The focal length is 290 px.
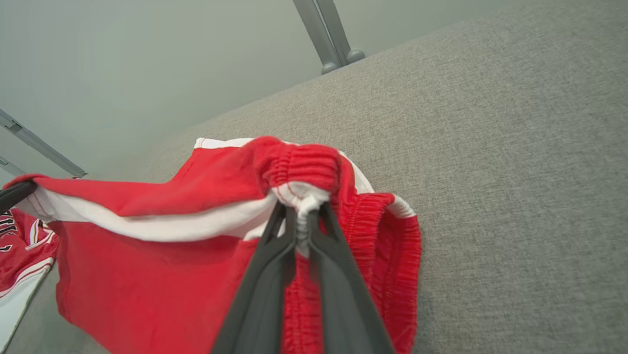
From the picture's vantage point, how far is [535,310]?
0.134 metres

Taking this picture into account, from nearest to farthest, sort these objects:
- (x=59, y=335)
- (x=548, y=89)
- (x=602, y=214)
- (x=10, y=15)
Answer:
1. (x=602, y=214)
2. (x=548, y=89)
3. (x=59, y=335)
4. (x=10, y=15)

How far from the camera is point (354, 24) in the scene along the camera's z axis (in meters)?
0.561

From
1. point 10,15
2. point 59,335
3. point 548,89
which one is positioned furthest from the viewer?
point 10,15

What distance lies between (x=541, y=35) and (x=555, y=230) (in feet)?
0.586

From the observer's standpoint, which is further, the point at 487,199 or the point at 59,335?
the point at 59,335

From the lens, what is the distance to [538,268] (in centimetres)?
14.2

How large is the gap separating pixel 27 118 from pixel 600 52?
1117mm

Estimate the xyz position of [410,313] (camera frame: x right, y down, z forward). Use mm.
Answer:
(47, 67, 144)

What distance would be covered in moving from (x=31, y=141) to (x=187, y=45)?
599mm

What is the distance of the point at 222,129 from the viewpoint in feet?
1.195

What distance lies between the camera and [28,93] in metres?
0.660

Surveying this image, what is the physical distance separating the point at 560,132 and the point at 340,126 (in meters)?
0.150

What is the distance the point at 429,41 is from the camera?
1.007ft

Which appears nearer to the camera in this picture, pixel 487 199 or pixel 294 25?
pixel 487 199

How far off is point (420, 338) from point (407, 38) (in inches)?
22.63

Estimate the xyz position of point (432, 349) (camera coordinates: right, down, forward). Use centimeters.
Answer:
(5.6, 8.2, 13.9)

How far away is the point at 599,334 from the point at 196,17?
2.190 feet

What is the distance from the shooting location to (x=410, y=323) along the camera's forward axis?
0.142m

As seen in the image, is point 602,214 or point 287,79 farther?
point 287,79

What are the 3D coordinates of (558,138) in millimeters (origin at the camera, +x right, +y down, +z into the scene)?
(145, -23, 177)

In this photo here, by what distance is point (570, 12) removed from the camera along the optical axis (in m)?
0.244

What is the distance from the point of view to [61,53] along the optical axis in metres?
0.589
